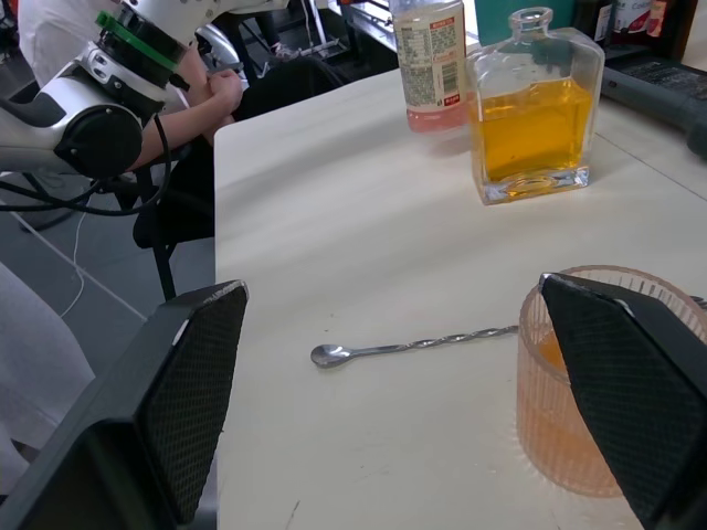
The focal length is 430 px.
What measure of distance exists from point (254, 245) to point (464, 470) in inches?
10.46

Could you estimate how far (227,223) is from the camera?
0.442m

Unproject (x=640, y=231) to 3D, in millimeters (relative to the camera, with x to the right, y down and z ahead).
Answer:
(214, -21, 320)

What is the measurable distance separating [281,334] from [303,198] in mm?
175

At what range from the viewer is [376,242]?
374 mm

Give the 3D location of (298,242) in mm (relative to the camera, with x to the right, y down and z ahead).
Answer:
(-49, -16, 397)

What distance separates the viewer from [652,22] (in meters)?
0.440

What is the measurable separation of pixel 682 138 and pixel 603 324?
0.411m

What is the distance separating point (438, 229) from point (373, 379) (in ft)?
0.496

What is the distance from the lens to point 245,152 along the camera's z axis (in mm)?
548

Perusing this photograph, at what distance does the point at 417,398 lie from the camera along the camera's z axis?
0.262 meters

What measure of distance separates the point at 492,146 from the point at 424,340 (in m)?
0.169

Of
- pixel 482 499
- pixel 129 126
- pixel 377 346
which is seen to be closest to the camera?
pixel 482 499

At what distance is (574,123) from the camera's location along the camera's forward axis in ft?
1.082

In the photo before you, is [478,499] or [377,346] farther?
[377,346]

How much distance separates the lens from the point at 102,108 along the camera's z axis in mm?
338

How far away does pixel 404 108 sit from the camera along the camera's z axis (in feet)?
1.774

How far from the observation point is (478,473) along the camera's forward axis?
225 millimetres

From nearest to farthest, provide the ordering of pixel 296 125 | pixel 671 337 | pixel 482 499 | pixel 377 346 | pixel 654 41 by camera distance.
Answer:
pixel 671 337 → pixel 482 499 → pixel 377 346 → pixel 654 41 → pixel 296 125

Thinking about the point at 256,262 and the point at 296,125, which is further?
the point at 296,125

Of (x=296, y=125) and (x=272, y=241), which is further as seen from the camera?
(x=296, y=125)

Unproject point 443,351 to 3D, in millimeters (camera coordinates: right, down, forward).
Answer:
(59, 59, 281)

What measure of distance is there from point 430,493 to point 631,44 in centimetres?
49.6
